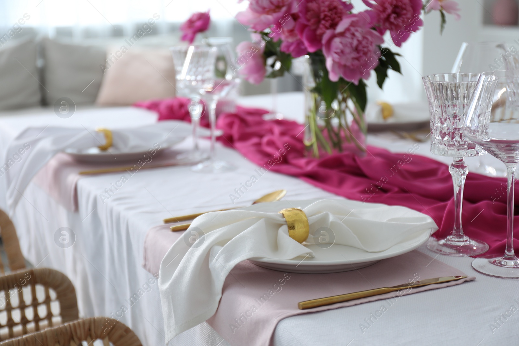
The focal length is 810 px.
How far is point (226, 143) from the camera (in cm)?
188.2
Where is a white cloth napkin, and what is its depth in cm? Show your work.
Position in the image: (267, 241)
Endpoints: (159, 280), (428, 216)
Apparent span = sqrt((428 - 159)**2 + (280 - 216)**2) = 277 px
Real span ~ 35.7 cm
Distance from the camera = focal length * real span / apparent span = 810 * 35.7 / 277 = 104.4 cm
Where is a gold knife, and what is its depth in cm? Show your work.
Position in the image: (370, 293)
Endpoints: (297, 305), (465, 276)
Apparent span = sqrt((465 - 297)**2 + (305 - 276)**2) = 170 px
Real span ~ 20.3 cm
Distance from the camera = focal length * real span / apparent span = 810 * 20.3 / 170 = 96.7 cm
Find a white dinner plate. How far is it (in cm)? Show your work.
Position in the image: (335, 252)
Endpoints: (249, 260), (428, 237)
Apparent span = sqrt((428 - 249)**2 + (260 - 237)**2) = 180 px
Real span ~ 22.8 cm
Distance from the camera = focal length * real span / apparent span = 810 * 22.8 / 180 = 102.6 cm
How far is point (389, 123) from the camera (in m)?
1.886
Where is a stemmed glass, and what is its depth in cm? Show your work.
Position in the image: (453, 146)
Endpoints: (448, 73), (459, 255)
Apparent span = sqrt((459 - 448)**2 + (255 - 73)**2) = 182 px
Real span ~ 24.7 cm
Distance from the camera = focal length * real span / apparent span = 810 * 24.7 / 182 = 109.9 cm
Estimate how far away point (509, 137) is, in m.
0.980
